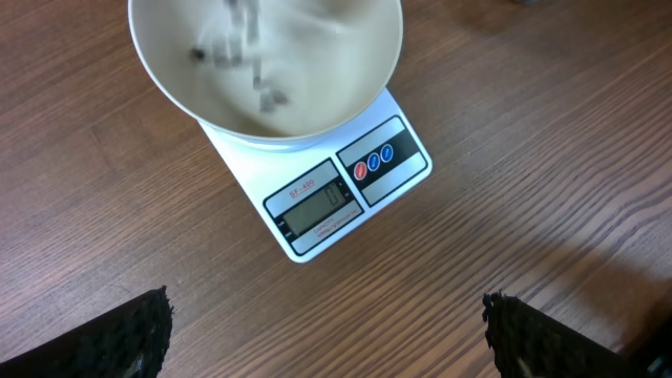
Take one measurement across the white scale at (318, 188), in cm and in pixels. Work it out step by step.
Physical span ≈ 14.9 cm
Edges: (249, 197), (394, 101)
Span in the image = √((394 − 249)² + (197 − 101)²) = 174 px
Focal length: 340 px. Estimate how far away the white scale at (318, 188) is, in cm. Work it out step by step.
Distance = focal length × physical span / span in the image = 340 × 14.9 / 174 = 29.1 cm
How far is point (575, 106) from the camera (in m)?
0.36
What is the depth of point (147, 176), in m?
0.28
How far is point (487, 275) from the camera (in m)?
0.32
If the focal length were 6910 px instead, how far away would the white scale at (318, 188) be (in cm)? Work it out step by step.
Distance = focal length × physical span / span in the image = 6910 × 14.9 / 174 = 591.7 cm
